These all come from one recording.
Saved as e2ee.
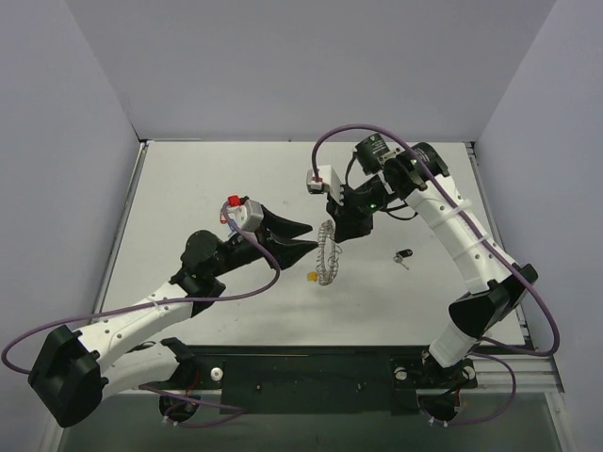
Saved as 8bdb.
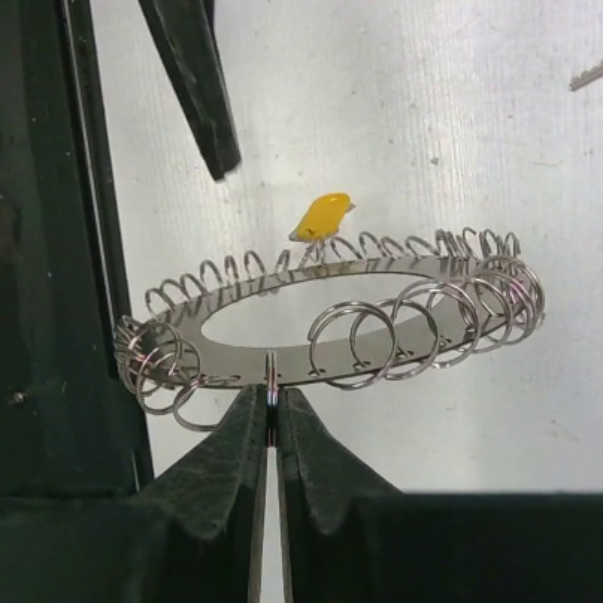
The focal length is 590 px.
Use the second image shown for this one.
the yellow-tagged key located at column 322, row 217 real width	2.4 centimeters
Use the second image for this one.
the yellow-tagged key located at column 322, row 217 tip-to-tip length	4.0 centimeters
